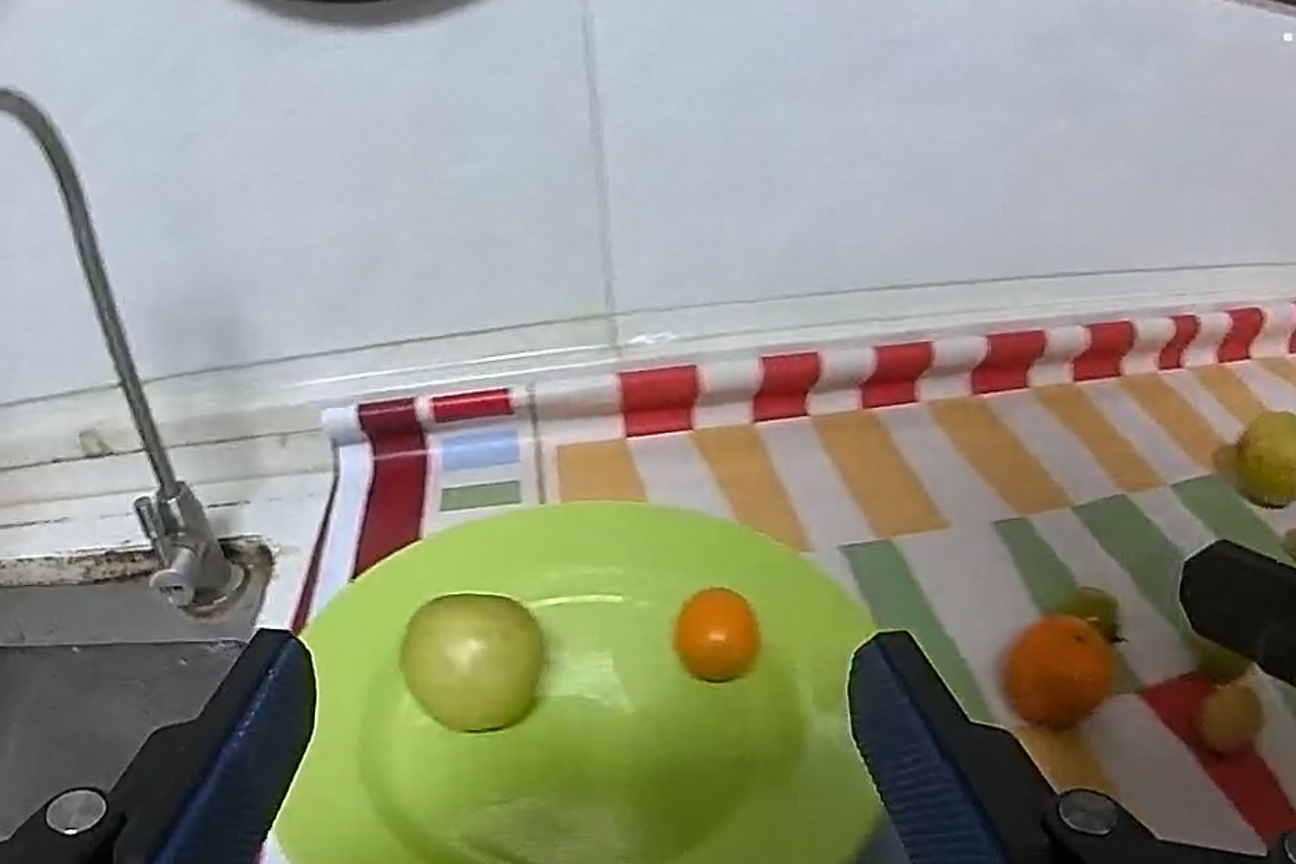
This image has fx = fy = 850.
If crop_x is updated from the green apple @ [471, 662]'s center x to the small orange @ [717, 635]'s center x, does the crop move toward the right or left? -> right
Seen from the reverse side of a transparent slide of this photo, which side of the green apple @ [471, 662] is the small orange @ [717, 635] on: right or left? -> left
